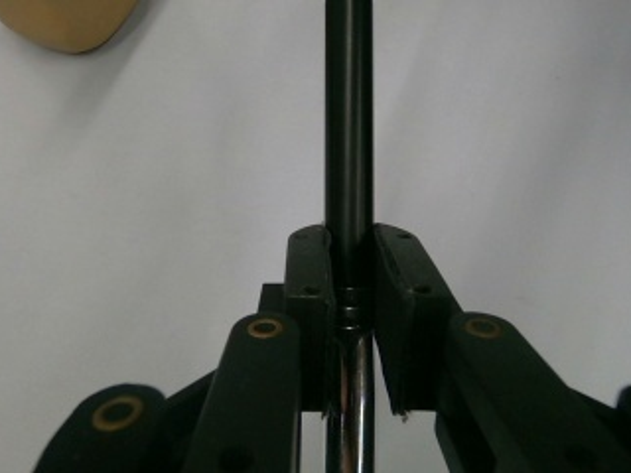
sensor-to-point at (549,66) distance:
0.219m
range the black pen at (348,127) to the point at (40,46):
0.212m
the point at (170,373) distance from lens:
0.183m
the black pen at (348,127) compared to the point at (176,377), nearer:
The black pen at (348,127)
the point at (40,46) to the point at (391,448) depth separation:
0.039m
lens-to-point at (68,75) distance:
0.214m
